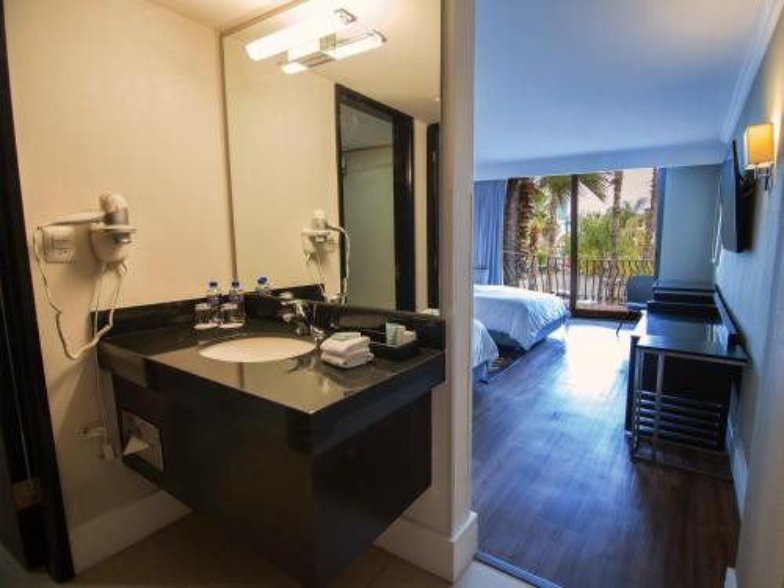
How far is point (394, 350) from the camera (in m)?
1.33
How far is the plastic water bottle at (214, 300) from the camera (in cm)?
188.6
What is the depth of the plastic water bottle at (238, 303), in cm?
193.7
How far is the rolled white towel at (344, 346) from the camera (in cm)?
125.0
